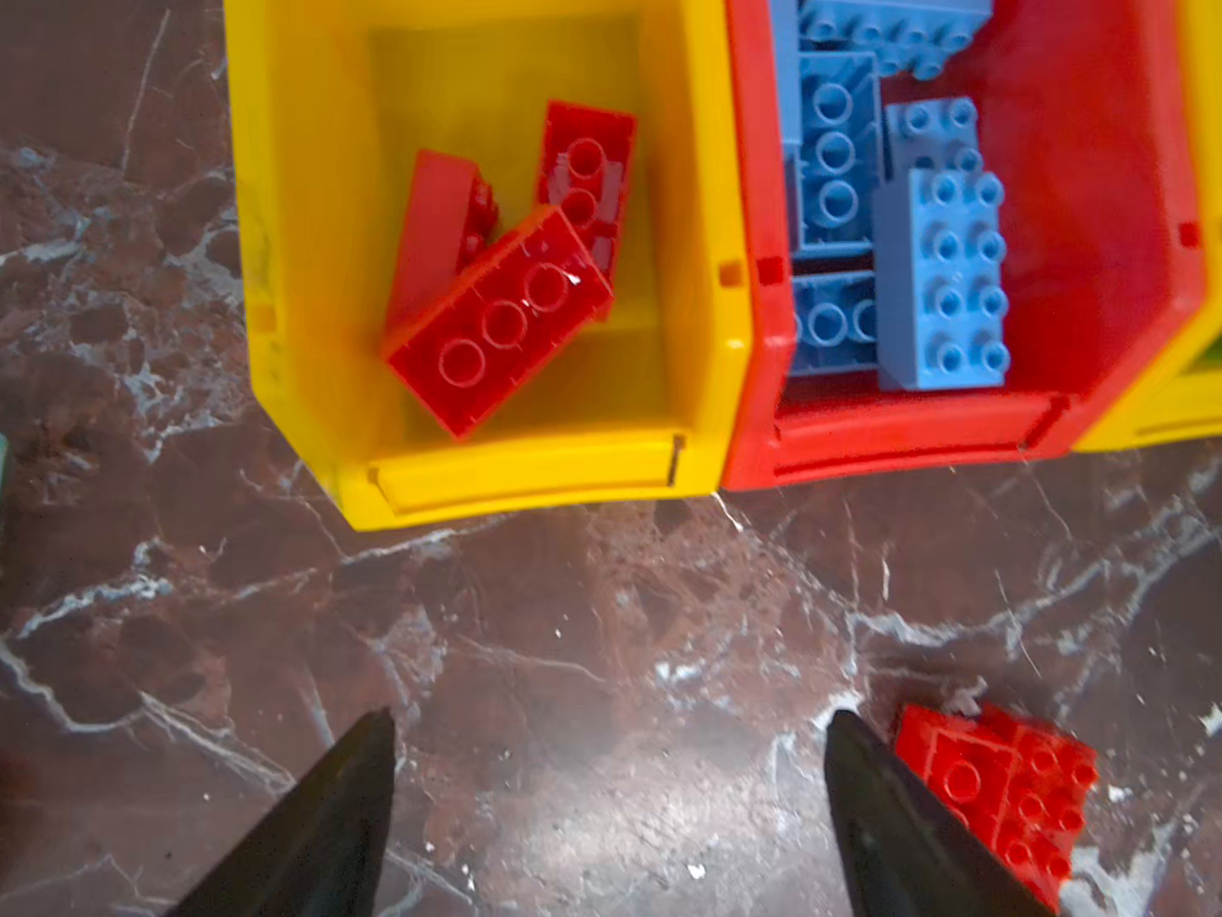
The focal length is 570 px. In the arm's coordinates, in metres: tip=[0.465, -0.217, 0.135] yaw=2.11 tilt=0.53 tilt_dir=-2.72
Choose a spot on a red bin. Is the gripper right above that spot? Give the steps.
Red bin: pixel (907, 444)
Where the gripper would land: (586, 581)
Error right in the picture ~ 0.105 m
Error up in the picture ~ 0.047 m
Picture right, in the arm's axes = (cos(yaw), sin(yaw)) = (cos(2.11), sin(2.11)) = (-0.513, 0.858)
Picture up, in the arm's axes = (-sin(yaw), cos(yaw)) = (-0.858, -0.513)
Move = error right * picture right + error up * picture up = 0.105 * (-0.513, 0.858) + 0.047 * (-0.858, -0.513) = (-0.094, 0.066) m
Goal = tip + move = (0.465, -0.217) + (-0.094, 0.066) = (0.371, -0.151) m
Length of the move = sqrt((-0.094)**2 + 0.066**2) = 0.115 m
Lined up (within 0.02 m)? 0.115 >= 0.02, so no
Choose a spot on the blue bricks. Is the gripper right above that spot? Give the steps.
Blue bricks: pixel (943, 277)
Where the gripper would land: (586, 581)
Error right in the picture ~ 0.111 m
Error up in the picture ~ 0.096 m
Picture right, in the arm's axes = (cos(yaw), sin(yaw)) = (cos(2.11), sin(2.11)) = (-0.513, 0.858)
Picture up, in the arm's axes = (-sin(yaw), cos(yaw)) = (-0.858, -0.513)
Move = error right * picture right + error up * picture up = 0.111 * (-0.513, 0.858) + 0.096 * (-0.858, -0.513) = (-0.139, 0.046) m
Goal = tip + move = (0.465, -0.217) + (-0.139, 0.046) = (0.326, -0.171) m
Length of the move = sqrt((-0.139)**2 + 0.046**2) = 0.146 m
Lined up (within 0.02 m)? 0.146 >= 0.02, so no
